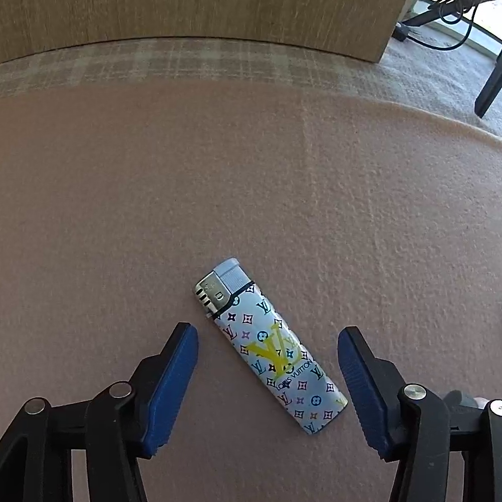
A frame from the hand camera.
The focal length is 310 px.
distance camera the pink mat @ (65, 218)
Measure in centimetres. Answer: About 13cm.
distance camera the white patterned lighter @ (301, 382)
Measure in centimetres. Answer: About 12cm.
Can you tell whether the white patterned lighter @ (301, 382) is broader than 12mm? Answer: Yes
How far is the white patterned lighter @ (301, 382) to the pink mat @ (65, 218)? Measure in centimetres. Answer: Around 14cm.
